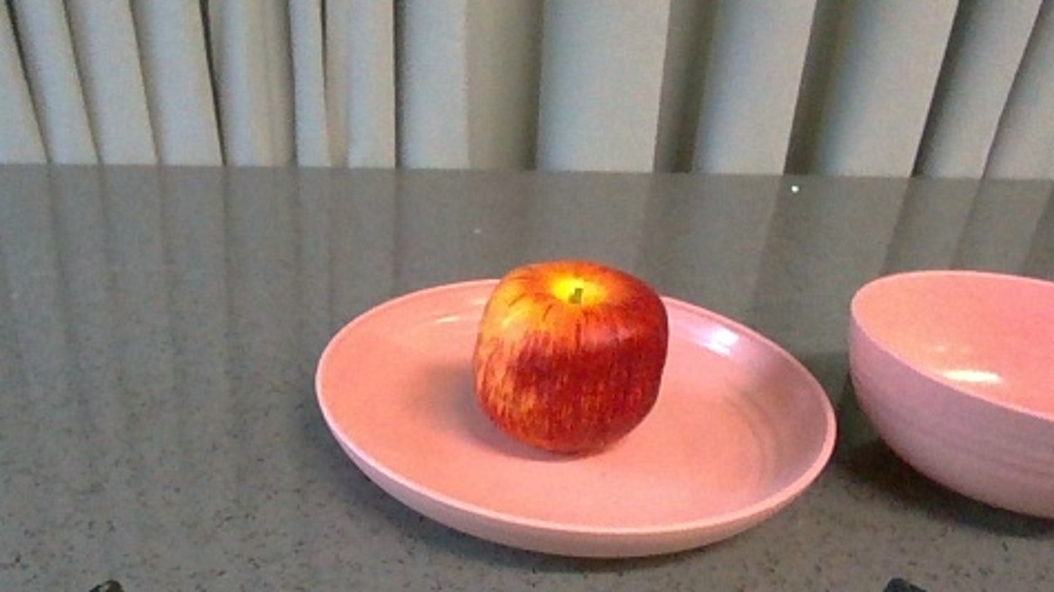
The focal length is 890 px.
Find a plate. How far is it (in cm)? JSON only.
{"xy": [733, 451], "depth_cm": 33.7}
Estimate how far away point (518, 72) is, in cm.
71.6
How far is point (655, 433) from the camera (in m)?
0.350
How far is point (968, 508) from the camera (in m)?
0.321
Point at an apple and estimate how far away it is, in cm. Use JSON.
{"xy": [571, 355], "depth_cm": 29.9}
